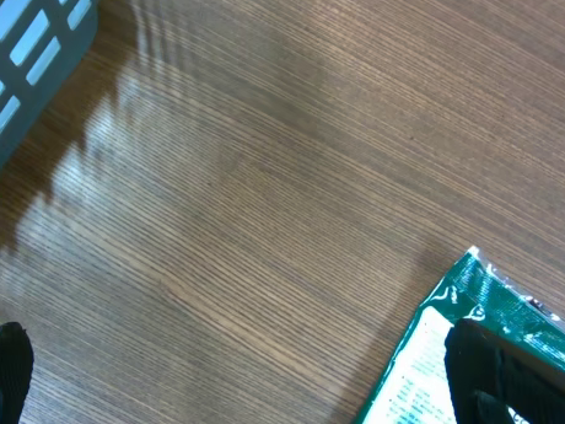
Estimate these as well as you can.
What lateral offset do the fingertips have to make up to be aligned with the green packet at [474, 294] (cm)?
right: 14.8
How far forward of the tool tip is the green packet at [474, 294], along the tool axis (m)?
0.128
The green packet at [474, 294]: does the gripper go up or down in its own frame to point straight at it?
down
